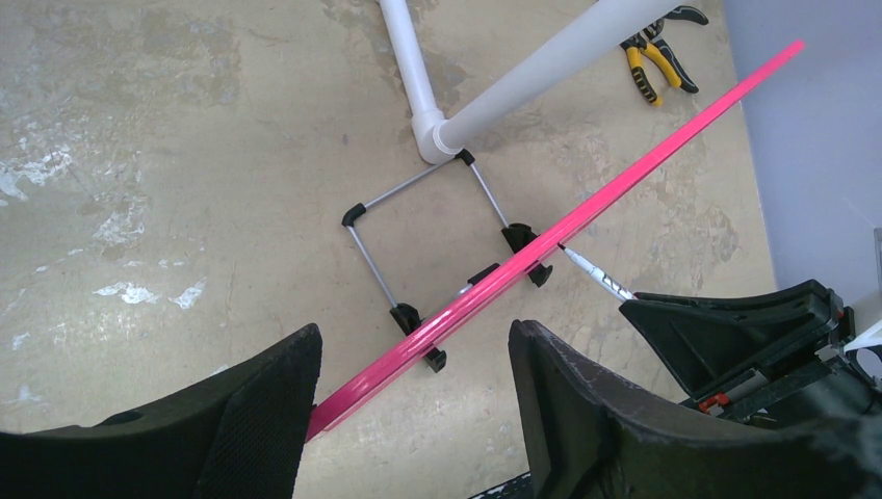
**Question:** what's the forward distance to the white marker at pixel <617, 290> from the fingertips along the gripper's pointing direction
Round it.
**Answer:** Approximately 0.13 m.

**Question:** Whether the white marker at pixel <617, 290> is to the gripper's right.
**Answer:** yes

